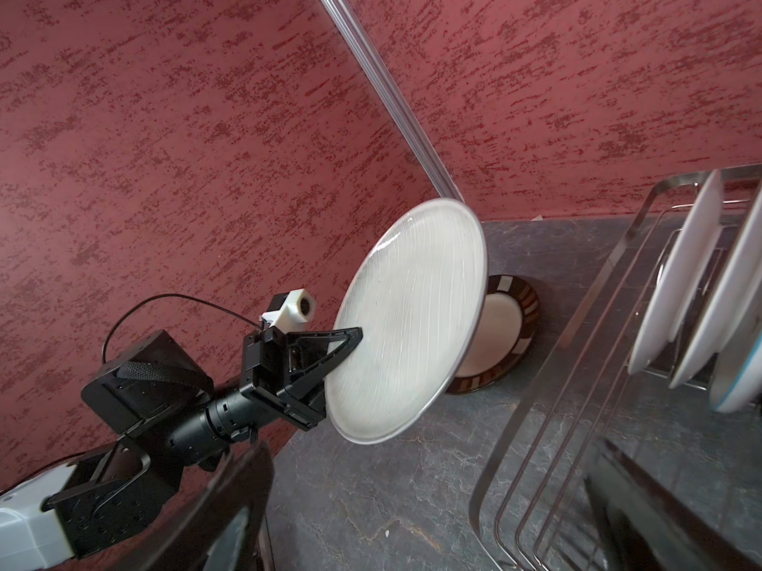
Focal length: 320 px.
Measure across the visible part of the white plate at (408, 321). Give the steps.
Real size ≈ 19.7 cm
Edge pixels: (352, 442), (460, 202)
Size in the image = √((460 − 352)² + (442 − 202)²) = 263 px
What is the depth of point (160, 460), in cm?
28.7
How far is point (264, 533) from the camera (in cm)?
50.8
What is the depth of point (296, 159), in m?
0.65
